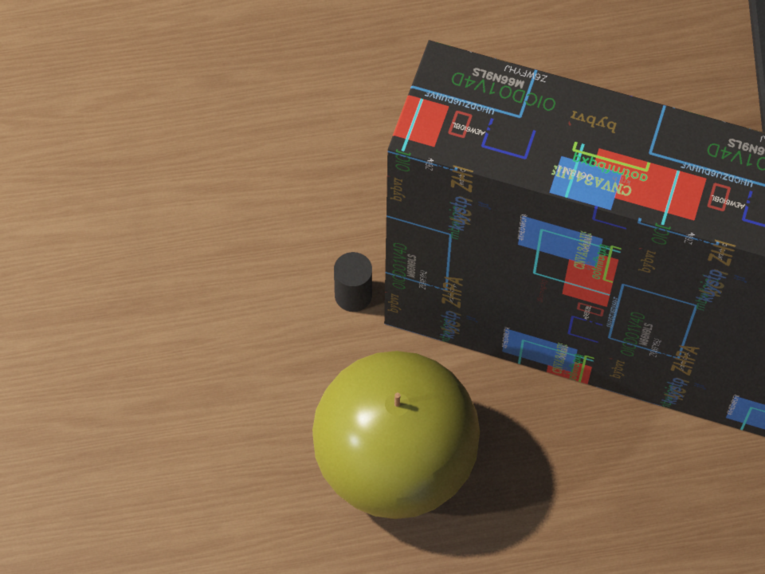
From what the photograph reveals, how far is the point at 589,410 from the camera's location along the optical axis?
96.6 cm

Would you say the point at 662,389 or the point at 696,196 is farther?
the point at 662,389

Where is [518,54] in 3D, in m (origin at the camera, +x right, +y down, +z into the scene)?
(0.073, -0.124, 1.058)

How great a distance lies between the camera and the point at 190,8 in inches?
42.13

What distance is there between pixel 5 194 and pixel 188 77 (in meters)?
0.115

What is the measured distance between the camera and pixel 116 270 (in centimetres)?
99.9

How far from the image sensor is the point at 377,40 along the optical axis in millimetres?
1062

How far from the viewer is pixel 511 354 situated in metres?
0.970

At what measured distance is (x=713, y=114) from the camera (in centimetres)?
104.3

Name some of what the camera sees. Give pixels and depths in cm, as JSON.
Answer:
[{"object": "cap", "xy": [353, 281], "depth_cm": 96.5}]

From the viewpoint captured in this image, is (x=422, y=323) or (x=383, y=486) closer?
(x=383, y=486)

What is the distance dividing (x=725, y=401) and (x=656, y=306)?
0.284 ft

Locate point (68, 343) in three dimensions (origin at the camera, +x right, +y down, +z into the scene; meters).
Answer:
(-0.156, 0.028, 0.981)

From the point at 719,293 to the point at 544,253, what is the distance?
0.078 meters

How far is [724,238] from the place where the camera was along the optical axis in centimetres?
81.4

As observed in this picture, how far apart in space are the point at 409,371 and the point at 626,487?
12.9cm

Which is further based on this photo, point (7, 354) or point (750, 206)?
point (7, 354)

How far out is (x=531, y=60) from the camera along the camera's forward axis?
1.057m
